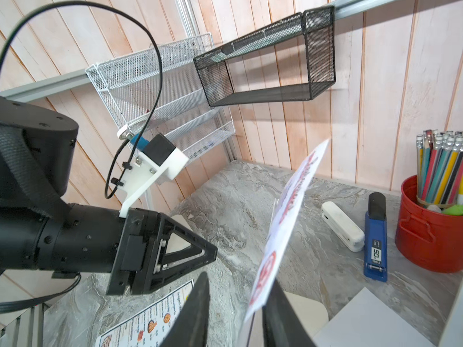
1. Tell me: does a rightward step of the gripper take it away from the red pencil pot @ [434, 237]? Write 1 for yes and 0 for no.
0
2. Do the jaws appear to the right of the blue stapler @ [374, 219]? Write 1 for yes and 0 for no.
0
